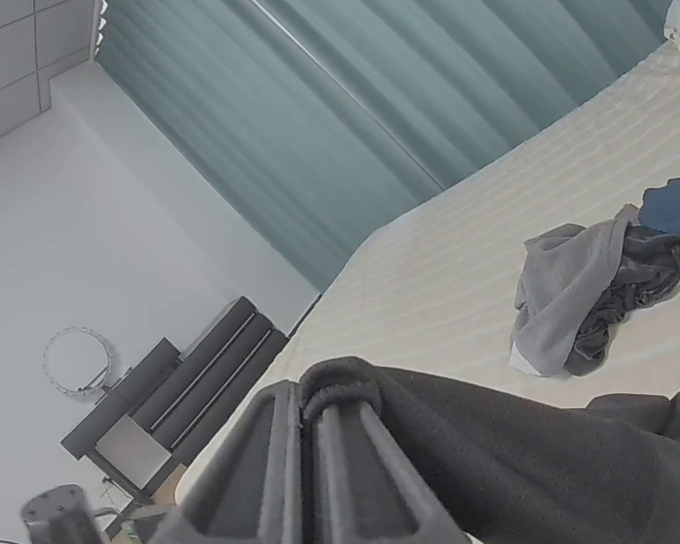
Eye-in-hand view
Taking depth into account, what's the distance between the spot at (65, 198) and the spot at (577, 334) (m)? Answer in a sentence.

The 3D distance between the spot at (65, 198) and the spot at (577, 334) comes to 3.44 metres.

Determine whether the spot at (65, 198) is positioned at a distance of less than 6 metres from the camera.

Yep.

Camera-to-spot at (15, 277) range (m)? Answer in a sentence.

Seen from the camera, the spot at (15, 277) lies at a depth of 2.51 metres.

